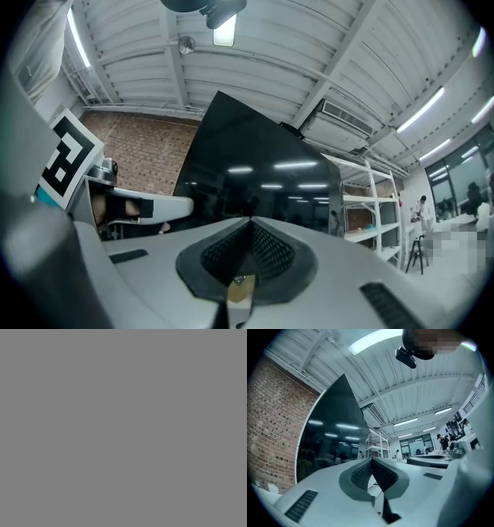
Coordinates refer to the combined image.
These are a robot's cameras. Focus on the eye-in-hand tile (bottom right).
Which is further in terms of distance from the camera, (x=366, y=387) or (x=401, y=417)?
(x=401, y=417)

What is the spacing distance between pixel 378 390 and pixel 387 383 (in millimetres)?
347

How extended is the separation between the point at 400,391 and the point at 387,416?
125.7 centimetres

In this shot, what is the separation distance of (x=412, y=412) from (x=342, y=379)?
3.085 metres

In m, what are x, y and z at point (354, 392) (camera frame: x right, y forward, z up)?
(-0.494, 1.589, 1.092)

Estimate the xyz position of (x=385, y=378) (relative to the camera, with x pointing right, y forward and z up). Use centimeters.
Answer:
(38.8, 123.3, 130.2)

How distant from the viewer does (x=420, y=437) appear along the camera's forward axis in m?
4.421

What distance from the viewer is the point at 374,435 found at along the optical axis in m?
2.254

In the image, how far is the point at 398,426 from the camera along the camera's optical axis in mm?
3779

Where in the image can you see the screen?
(331, 441)

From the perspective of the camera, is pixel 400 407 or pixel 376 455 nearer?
pixel 400 407

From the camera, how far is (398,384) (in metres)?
1.315

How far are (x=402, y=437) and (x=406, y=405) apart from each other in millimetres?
3671

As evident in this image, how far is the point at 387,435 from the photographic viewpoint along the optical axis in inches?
187.88

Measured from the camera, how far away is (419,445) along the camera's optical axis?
4.278m

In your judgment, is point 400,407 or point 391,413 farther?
point 391,413

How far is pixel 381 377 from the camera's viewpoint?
1220 mm

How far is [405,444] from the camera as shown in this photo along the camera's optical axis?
4758 mm
